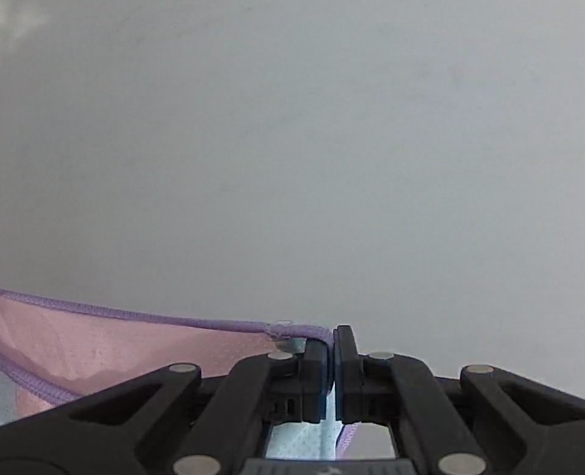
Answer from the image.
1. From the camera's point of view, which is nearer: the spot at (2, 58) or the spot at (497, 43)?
The spot at (497, 43)
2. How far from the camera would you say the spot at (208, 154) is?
81.6 cm
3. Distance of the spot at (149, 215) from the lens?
85.1 cm
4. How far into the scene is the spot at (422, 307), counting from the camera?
66.4 cm
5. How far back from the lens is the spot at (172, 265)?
82.2 cm
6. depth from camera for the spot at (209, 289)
79.1 cm
